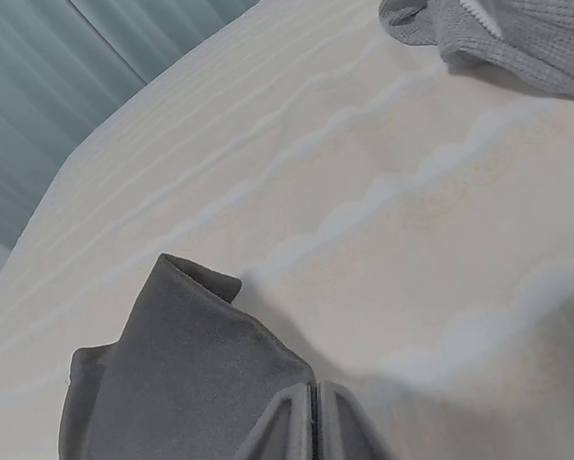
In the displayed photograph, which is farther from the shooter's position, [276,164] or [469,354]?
[276,164]

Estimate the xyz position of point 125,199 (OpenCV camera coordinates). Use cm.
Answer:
(-18.7, -3.4, 35.4)

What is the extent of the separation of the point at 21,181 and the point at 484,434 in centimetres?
230.1

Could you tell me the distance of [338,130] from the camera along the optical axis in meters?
0.197

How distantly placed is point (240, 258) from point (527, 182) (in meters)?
0.144

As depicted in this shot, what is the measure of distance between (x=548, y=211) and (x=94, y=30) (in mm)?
1556

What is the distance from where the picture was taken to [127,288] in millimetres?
230

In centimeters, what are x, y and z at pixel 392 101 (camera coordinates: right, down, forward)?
(6.5, -7.9, 18.5)

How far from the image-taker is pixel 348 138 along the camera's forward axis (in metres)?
0.188

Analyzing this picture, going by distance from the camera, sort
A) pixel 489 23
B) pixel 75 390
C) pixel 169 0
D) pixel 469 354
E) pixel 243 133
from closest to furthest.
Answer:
pixel 469 354 < pixel 489 23 < pixel 75 390 < pixel 243 133 < pixel 169 0

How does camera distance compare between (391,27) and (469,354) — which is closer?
(469,354)

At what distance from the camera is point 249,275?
0.546 ft

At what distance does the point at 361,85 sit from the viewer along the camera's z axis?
21.7cm

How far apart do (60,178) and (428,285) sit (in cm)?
111.4

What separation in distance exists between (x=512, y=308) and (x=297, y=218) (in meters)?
0.110

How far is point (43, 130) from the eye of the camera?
1401mm

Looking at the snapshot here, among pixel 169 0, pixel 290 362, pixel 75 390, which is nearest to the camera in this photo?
pixel 290 362

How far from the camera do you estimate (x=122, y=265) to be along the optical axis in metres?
0.257

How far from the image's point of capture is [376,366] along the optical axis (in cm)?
10.5

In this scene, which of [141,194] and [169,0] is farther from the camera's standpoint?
[169,0]

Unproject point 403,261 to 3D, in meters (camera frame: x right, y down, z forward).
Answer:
(0.046, 0.013, 0.122)

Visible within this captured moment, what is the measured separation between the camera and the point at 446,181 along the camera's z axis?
5.16 inches

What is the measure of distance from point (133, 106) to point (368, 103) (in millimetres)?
813
